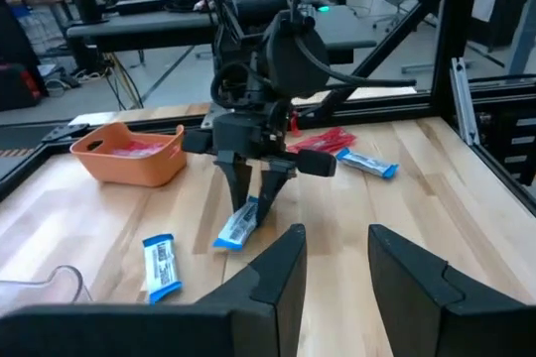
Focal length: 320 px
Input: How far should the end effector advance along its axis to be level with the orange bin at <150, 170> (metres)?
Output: 0.337 metres from the fingertips.
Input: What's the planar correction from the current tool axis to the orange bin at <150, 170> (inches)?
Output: You'd move 9.3 inches left and 3.3 inches down.
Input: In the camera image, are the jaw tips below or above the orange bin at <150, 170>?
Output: In the camera image, the jaw tips are below the orange bin at <150, 170>.
